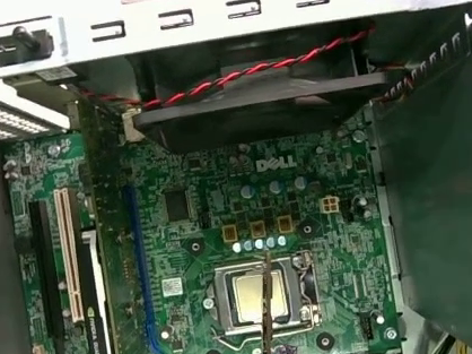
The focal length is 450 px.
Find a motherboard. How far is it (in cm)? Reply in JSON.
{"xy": [145, 242], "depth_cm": 30.0}
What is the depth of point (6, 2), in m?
0.316
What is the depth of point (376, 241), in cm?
29.8
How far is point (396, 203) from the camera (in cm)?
29.0
